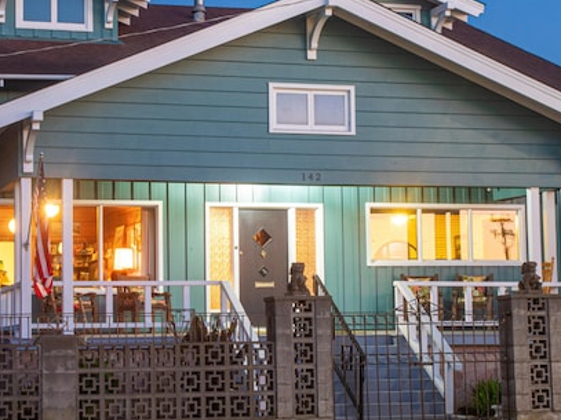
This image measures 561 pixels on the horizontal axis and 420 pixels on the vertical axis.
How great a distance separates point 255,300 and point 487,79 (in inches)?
213

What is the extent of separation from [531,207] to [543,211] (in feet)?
3.08

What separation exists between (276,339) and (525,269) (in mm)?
3577

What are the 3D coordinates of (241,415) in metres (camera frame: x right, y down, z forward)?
(-0.48, 2.56, 16.03)

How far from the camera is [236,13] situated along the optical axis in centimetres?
2669

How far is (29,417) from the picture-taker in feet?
49.9

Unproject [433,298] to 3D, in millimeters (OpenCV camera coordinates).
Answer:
(2617, 1510, 22114)

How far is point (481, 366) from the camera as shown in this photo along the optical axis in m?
20.6

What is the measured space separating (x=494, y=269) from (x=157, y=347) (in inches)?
364

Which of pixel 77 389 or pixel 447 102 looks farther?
pixel 447 102

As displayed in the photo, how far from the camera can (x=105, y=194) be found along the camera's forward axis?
21.6 m

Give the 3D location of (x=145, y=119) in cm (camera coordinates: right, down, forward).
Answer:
(-211, -142, 2000)

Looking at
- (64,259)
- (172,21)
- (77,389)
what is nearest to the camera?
(77,389)

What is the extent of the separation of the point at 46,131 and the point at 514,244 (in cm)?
903

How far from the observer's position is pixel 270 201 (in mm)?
22302

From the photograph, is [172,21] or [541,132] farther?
[172,21]

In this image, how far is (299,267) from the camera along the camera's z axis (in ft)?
53.5

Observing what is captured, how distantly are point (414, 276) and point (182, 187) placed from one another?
14.6 feet

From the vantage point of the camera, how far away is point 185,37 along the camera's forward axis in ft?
65.2

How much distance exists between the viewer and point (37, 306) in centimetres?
2056

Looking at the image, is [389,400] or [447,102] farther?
[447,102]

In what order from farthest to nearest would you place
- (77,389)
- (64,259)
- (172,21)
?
(172,21)
(64,259)
(77,389)

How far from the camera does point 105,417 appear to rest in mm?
15379
